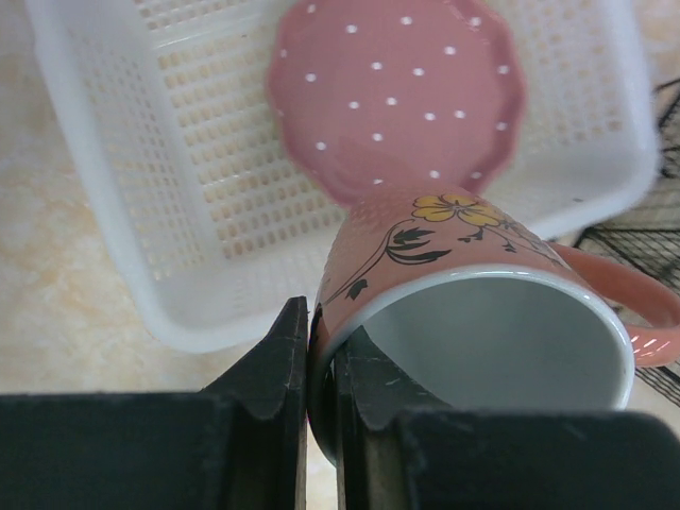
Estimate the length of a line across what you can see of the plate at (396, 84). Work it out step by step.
Actual size ≈ 19.4 cm
Edges: (270, 103), (525, 103)
Apparent size = 525 − 270 = 255 px
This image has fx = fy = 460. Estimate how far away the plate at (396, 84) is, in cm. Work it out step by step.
Distance from the camera = focal length × actual size ÷ apparent size = 460 × 19.4 ÷ 255 = 35.0 cm
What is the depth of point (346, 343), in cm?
10.4
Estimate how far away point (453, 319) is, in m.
0.164
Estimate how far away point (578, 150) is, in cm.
33.2
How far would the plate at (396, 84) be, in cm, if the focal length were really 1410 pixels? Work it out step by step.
Distance from the camera = focal length × actual size ÷ apparent size = 1410 × 19.4 ÷ 255 = 107.3 cm
